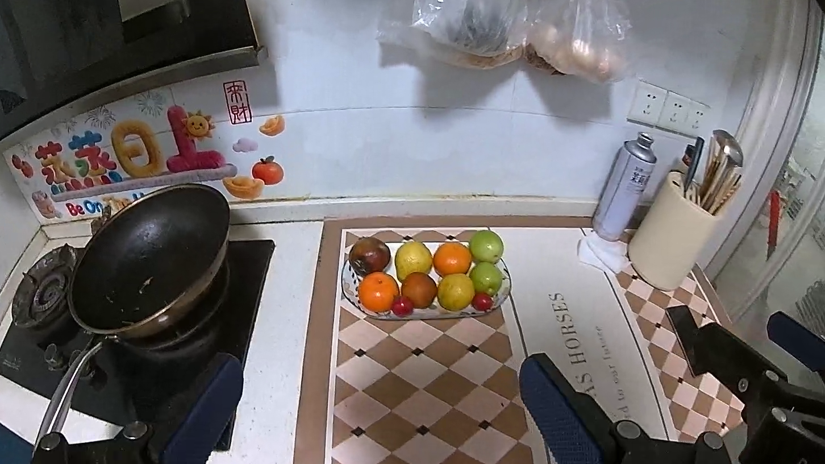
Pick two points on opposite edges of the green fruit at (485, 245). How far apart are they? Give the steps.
True size ≈ 5.9 cm
Endpoints: (468, 244), (503, 248)
Size in pixels = √((503 - 468)² + (248 - 244)²) = 35 px
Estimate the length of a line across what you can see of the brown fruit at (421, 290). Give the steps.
True size ≈ 5.2 cm
Endpoints: (407, 276), (432, 301)
Size in pixels = √((432 - 407)² + (301 - 276)²) = 35 px
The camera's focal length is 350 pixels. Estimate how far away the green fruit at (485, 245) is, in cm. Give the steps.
Depth = focal length · true size / size in pixels = 350 · 5.9 / 35 = 59.0 cm
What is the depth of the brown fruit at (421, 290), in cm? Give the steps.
Depth = focal length · true size / size in pixels = 350 · 5.2 / 35 = 52.0 cm
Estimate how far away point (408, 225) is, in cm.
68.5
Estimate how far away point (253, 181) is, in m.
0.646
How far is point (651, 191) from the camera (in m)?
0.650
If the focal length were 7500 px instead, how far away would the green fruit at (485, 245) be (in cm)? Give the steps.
Depth = focal length · true size / size in pixels = 7500 · 5.9 / 35 = 1264.3 cm
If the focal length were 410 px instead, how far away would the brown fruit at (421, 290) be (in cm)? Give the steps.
Depth = focal length · true size / size in pixels = 410 · 5.2 / 35 = 60.9 cm
